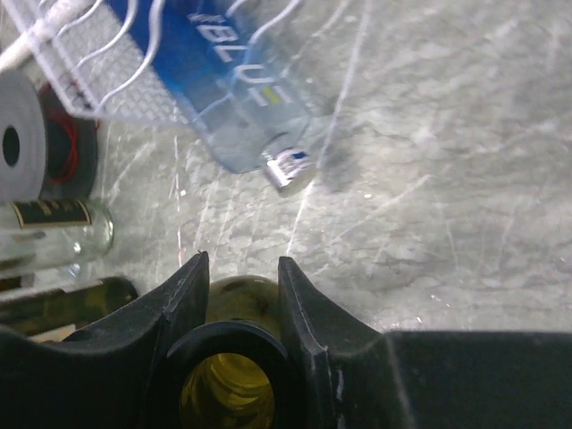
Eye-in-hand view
> Give the pixel coordinates of a black spool.
<12, 136>
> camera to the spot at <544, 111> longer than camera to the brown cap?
No brown cap in view
> Depth of the spot at <213, 140> from the viewer in millimetres? Number only.
288
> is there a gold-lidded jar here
No
